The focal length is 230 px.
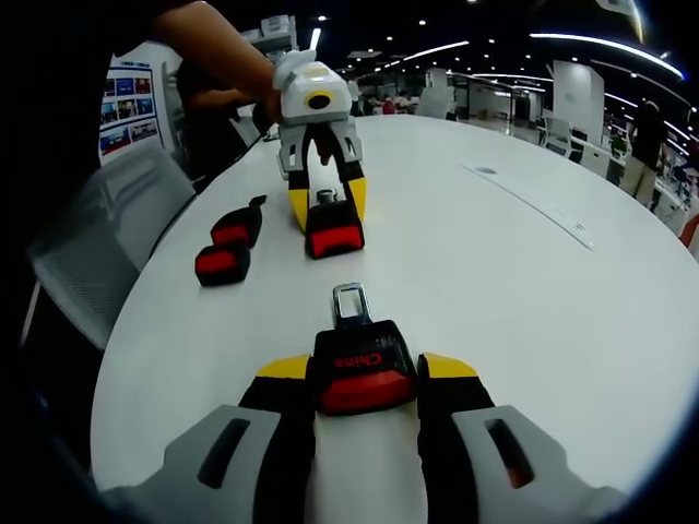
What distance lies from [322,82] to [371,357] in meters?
0.235

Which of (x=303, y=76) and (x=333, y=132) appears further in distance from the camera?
(x=333, y=132)

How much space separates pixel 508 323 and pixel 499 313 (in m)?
0.011

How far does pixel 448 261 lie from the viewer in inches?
7.65

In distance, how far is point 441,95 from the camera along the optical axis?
1.286 m

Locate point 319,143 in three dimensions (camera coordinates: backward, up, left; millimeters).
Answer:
(-280, 152, 50)

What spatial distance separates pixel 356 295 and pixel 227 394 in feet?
0.387

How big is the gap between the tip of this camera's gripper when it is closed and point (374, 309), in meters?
0.045

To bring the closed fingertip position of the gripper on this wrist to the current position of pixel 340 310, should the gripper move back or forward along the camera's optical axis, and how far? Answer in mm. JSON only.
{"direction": "forward", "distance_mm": 26}

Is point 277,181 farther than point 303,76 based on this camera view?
Yes

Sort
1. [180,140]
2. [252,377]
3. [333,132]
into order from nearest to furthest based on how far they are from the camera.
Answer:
[252,377] → [333,132] → [180,140]

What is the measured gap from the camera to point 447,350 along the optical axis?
0.128 m

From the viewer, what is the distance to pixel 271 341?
5.75 inches

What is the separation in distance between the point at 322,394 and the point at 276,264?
14.6 cm

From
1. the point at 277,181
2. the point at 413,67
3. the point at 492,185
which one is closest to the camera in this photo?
the point at 492,185

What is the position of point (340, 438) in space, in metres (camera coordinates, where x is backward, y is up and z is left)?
(-0.093, -0.094, 0.009)

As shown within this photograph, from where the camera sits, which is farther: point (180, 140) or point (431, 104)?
point (431, 104)

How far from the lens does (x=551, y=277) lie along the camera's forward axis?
6.27 inches

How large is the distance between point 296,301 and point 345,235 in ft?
0.237

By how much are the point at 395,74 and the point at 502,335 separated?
25.024ft

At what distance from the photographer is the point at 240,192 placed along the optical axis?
1.345 feet

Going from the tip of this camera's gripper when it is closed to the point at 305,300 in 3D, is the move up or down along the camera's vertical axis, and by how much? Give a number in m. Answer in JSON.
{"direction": "up", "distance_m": 0.029}

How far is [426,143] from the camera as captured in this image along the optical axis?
0.594 m

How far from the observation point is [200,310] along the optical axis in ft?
0.563

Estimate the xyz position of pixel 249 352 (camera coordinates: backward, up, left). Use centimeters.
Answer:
(-13.9, -6.5, 7.5)

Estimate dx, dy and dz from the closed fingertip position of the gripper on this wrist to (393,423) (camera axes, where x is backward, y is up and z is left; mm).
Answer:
(27, -25, -15)

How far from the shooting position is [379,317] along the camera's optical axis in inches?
6.15
